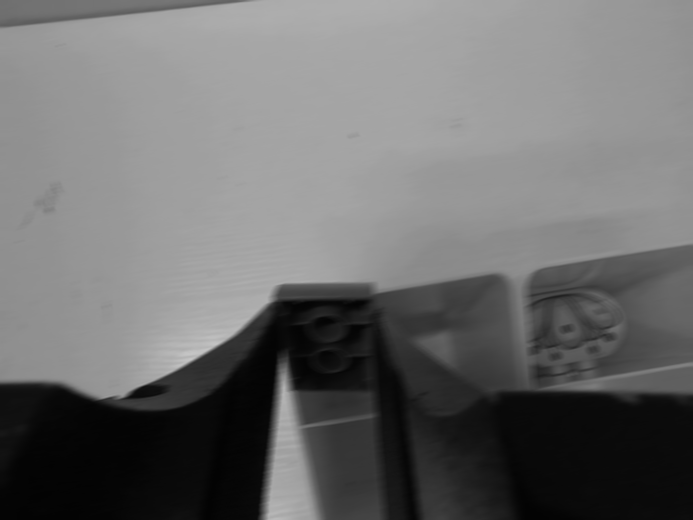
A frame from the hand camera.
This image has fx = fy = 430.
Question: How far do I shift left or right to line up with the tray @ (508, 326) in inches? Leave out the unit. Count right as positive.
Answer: 2.9

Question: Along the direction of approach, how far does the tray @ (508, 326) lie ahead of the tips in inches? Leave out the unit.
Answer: 0.4

